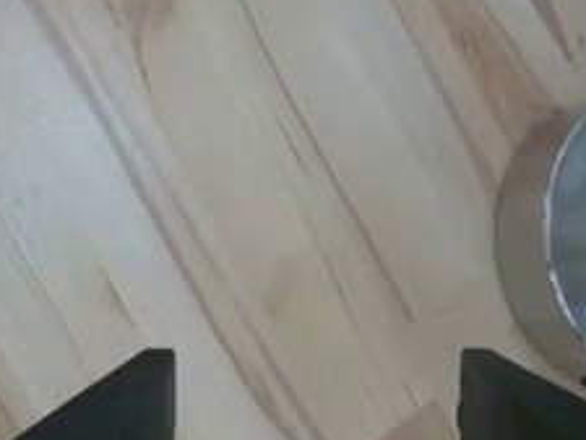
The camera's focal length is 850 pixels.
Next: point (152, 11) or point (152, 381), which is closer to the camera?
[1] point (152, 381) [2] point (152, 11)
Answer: 1
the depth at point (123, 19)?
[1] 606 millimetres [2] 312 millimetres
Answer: 2
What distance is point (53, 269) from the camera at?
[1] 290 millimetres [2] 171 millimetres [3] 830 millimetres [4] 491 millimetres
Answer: 1
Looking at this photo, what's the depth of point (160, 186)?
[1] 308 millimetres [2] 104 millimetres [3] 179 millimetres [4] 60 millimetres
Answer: 1
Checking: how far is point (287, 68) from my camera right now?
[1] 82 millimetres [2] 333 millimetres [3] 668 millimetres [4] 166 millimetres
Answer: 2
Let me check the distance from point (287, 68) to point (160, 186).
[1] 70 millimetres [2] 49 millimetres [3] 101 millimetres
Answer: 1
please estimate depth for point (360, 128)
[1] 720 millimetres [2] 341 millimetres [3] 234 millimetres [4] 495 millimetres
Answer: 2
